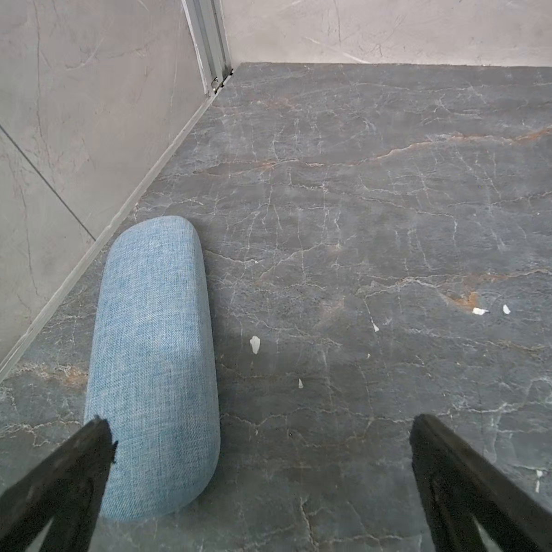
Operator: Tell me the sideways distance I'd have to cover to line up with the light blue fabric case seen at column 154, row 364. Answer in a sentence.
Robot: The side-to-side move that centers the gripper on the light blue fabric case seen at column 154, row 364 is 5.2 centimeters left.
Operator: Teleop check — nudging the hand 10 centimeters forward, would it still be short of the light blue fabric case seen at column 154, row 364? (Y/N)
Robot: N
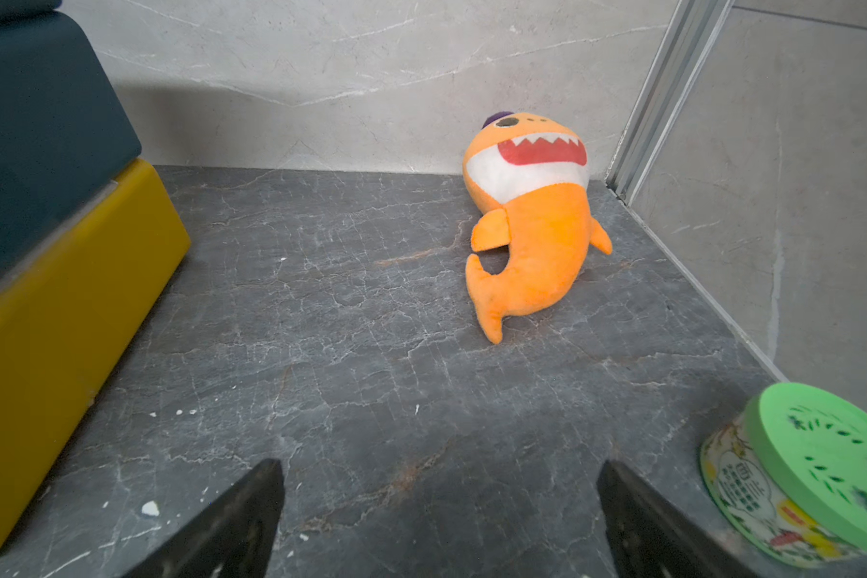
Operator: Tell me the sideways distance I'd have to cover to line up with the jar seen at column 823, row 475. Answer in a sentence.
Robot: The side-to-side move that centers the gripper on the jar seen at column 823, row 475 is 16.0 centimeters right.
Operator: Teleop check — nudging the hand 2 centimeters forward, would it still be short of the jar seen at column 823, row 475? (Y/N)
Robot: Y
